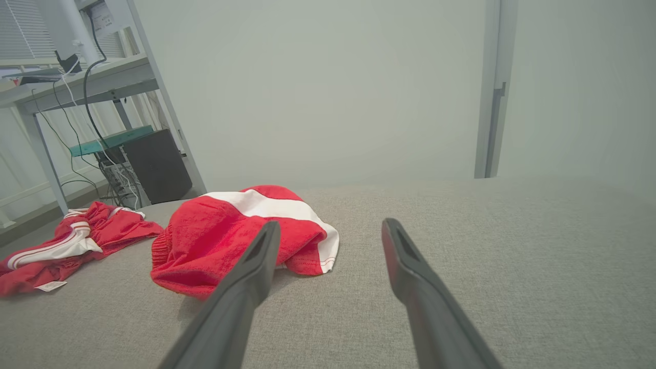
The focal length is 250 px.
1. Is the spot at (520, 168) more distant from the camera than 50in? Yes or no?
No.
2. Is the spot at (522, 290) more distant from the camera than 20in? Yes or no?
No.
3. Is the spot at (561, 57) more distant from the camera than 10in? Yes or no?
Yes.
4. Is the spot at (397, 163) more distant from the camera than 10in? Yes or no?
Yes.
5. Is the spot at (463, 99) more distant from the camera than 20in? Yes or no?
Yes.
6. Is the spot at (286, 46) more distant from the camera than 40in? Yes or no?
No.
